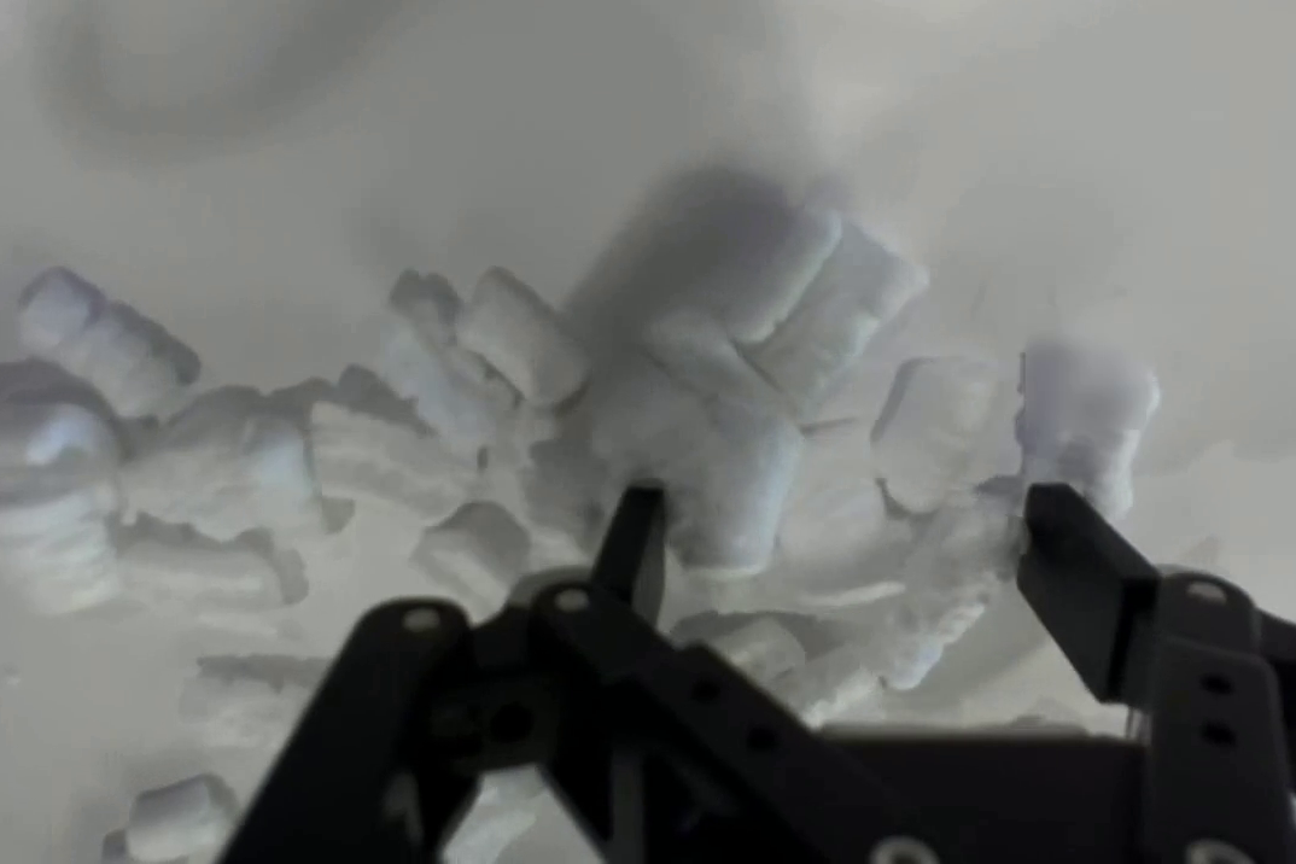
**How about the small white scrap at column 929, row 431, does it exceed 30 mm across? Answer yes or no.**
no

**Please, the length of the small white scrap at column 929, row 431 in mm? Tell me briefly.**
It comes to about 30 mm.

